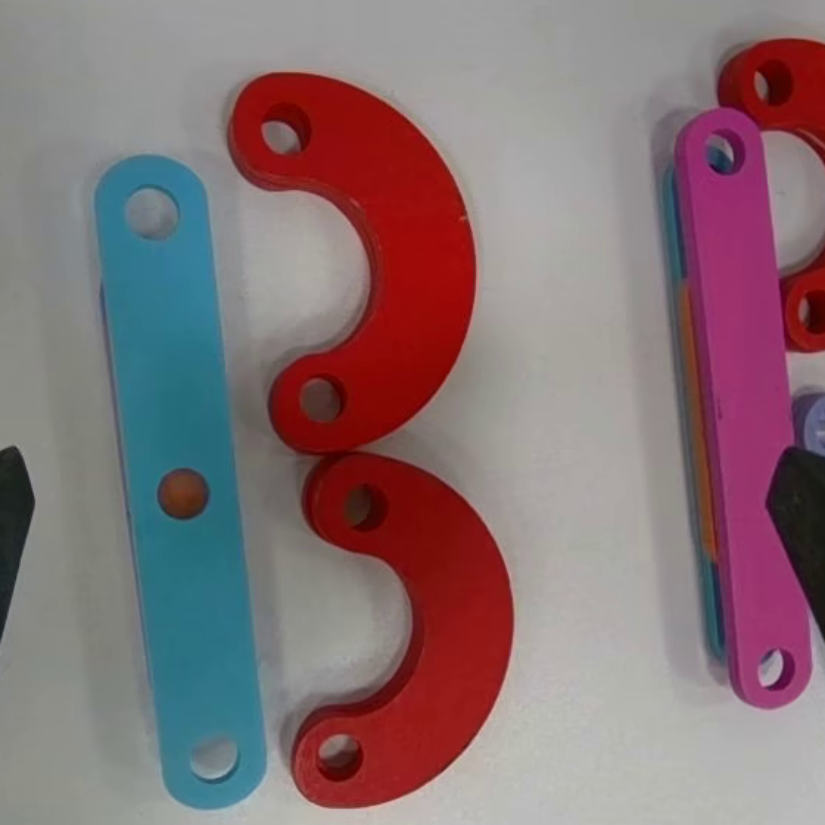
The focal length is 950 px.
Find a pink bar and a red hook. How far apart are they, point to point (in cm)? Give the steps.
Pink bar: pixel (719, 196), depth ≈ 20.0 cm
Red hook: pixel (366, 162), depth ≈ 18.3 cm
Gap in the image plane ≈ 7.5 cm
Depth gap = 20.0 - 18.3 = 1.7 cm
Total distance = sqrt(gap in the image plane^2 + depth gap^2) = sqrt(7.5^2 + 1.7^2) = 7.7 cm
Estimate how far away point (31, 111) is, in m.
0.173
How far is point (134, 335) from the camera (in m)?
0.170
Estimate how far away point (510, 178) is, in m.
0.199
